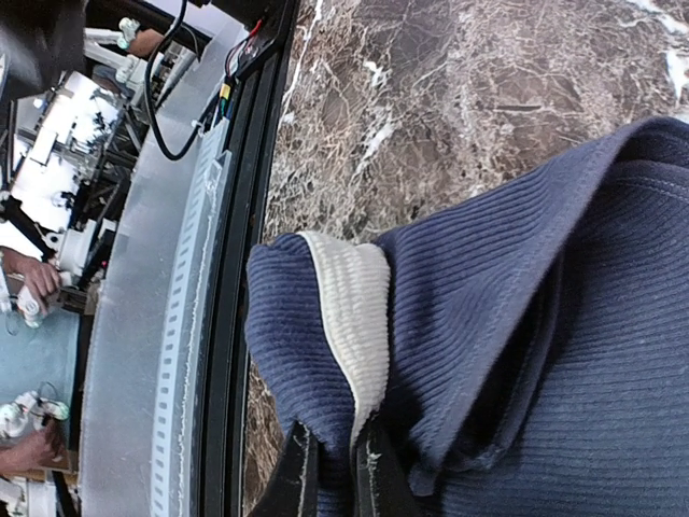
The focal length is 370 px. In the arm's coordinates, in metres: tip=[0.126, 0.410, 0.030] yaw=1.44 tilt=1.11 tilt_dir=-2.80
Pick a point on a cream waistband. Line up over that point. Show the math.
Cream waistband: pixel (350, 312)
Going straight down, the gripper lands at: (384, 442)
Error right in the picture ≈ 0.016 m (measured parallel to the ground, though from here the point appears left of the landing spot)
Error up in the picture ≈ 0.033 m
Picture right, in the arm's axes = (cos(yaw), sin(yaw)) = (cos(1.44), sin(1.44)) = (0.130, 0.991)
Picture up, in the arm's axes = (-sin(yaw), cos(yaw)) = (-0.991, 0.130)
Move = error right * picture right + error up * picture up = 0.016 * (0.130, 0.991) + 0.033 * (-0.991, 0.130) = (-0.031, 0.020) m
Target = tip + move = (0.126, 0.410) + (-0.031, 0.020) = (0.095, 0.430) m
Distance to move = sqrt((-0.031)^2 + 0.020^2) = 0.037 m
Already lined up (within 0.02 m)? 0.037 >= 0.02, so no
